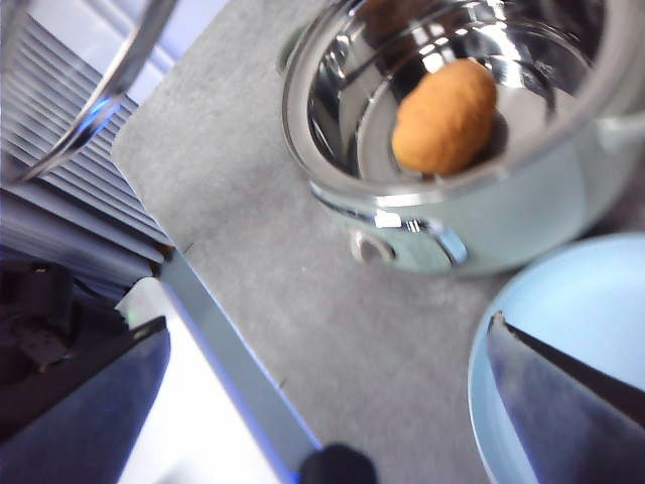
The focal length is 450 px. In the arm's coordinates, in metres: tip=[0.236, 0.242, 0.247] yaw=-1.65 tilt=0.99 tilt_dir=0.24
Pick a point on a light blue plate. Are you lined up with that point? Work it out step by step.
Light blue plate: at (578, 299)
Where the gripper would land if it went straight down: (470, 433)
Gap right in the image: about 0.085 m
Gap up in the image: about 0.082 m
Image right, in the arm's axes = (cos(yaw), sin(yaw)) = (cos(-1.65), sin(-1.65)) = (-0.079, -0.997)
Image up, in the arm's axes = (-sin(yaw), cos(yaw)) = (0.997, -0.079)
Move = gap right * image right + gap up * image up = 0.085 * (-0.079, -0.997) + 0.082 * (0.997, -0.079) = (0.075, -0.091) m
Target = tip + move = (0.236, 0.242) + (0.075, -0.091) = (0.311, 0.151) m
Length of the move = sqrt(0.075^2 + (-0.091)^2) = 0.118 m
Lined up (within 0.02 m)? 0.118 >= 0.02, so no
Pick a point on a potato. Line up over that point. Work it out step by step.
Potato: at (446, 115)
Where the gripper would land if it went straight down: (470, 433)
Gap right in the image: about 0.031 m, ignoring height (the point only appears left of the landing spot because of the viewpoint)
Gap up in the image: about 0.186 m
Image right, in the arm's axes = (cos(yaw), sin(yaw)) = (cos(-1.65), sin(-1.65)) = (-0.079, -0.997)
Image up, in the arm's axes = (-sin(yaw), cos(yaw)) = (0.997, -0.079)
Move = gap right * image right + gap up * image up = 0.031 * (-0.079, -0.997) + 0.186 * (0.997, -0.079) = (0.183, -0.046) m
Target = tip + move = (0.236, 0.242) + (0.183, -0.046) = (0.419, 0.196) m
Length of the move = sqrt(0.183^2 + (-0.046)^2) = 0.189 m
Lined up already (within 0.02 m)? 0.189 >= 0.02, so no
